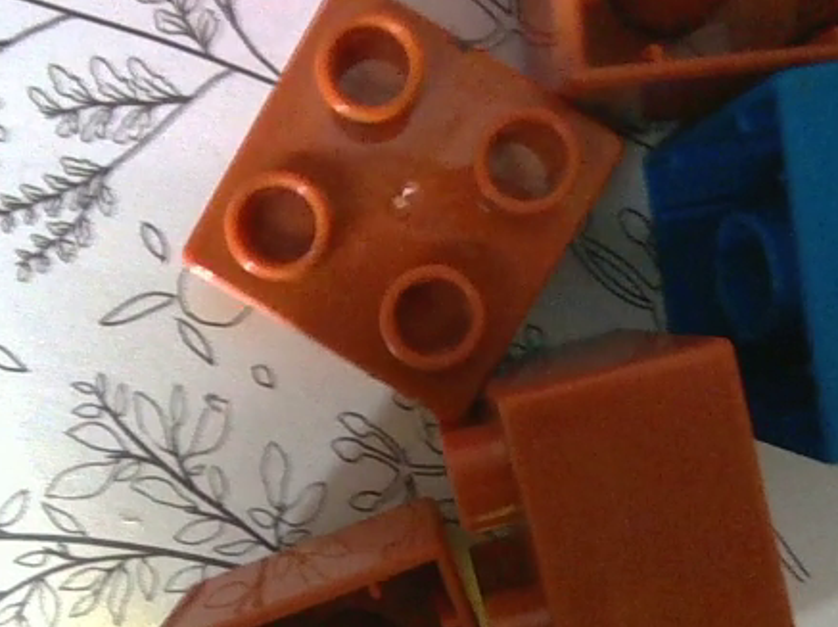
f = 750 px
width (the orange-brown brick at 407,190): 3.2 centimeters
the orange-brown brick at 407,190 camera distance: 7.2 centimeters
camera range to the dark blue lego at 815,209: 5.8 centimeters
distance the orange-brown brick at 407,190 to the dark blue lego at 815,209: 3.4 centimeters
